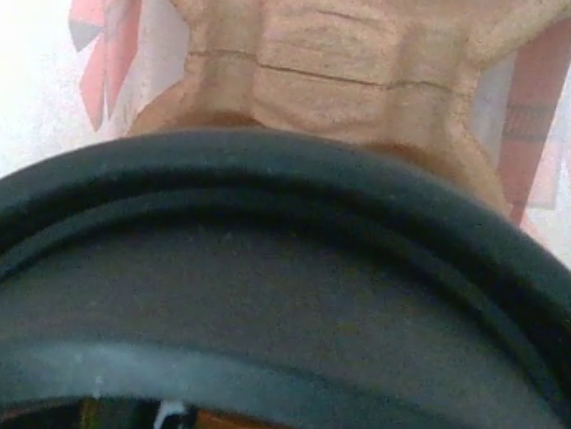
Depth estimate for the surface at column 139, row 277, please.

5.4 cm, roughly.

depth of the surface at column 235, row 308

Close to 5.1 cm.

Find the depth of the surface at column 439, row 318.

Somewhere near 6.0 cm.

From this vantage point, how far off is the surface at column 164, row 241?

I'd say 5.9 cm.

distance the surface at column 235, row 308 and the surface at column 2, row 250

That's roughly 2.8 cm.

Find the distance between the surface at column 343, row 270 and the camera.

Somewhere near 5.9 cm.

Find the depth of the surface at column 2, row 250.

Estimated at 6.3 cm.

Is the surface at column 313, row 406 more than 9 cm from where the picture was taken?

No.

